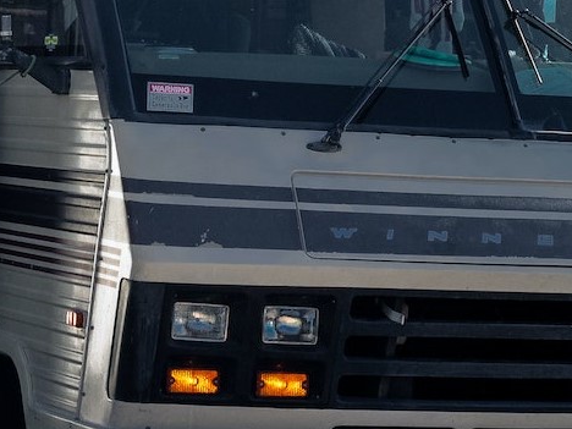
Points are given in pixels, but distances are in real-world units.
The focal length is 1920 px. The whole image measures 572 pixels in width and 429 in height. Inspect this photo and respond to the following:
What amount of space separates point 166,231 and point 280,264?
0.32m

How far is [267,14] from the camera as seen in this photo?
573cm

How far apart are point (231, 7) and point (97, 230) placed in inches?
32.4

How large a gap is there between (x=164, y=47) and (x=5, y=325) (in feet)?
3.51

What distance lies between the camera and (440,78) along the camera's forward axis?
572 centimetres

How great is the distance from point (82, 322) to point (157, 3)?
965 millimetres

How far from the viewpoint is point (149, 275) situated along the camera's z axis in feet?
16.8

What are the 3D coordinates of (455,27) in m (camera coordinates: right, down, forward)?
(0.51, -0.57, 5.81)

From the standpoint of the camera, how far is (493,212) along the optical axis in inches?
214

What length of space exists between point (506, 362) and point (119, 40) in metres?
1.43

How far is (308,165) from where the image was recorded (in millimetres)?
5363

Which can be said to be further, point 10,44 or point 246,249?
point 10,44

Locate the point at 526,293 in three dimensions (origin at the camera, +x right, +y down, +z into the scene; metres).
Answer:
(0.67, 0.22, 5.40)

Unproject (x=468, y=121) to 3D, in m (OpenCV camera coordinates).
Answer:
(0.54, -0.27, 5.65)

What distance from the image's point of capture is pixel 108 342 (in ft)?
17.2

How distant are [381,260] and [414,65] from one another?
2.43 ft

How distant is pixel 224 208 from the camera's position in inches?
205

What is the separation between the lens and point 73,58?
5.63 metres

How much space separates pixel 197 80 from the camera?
5.48 m
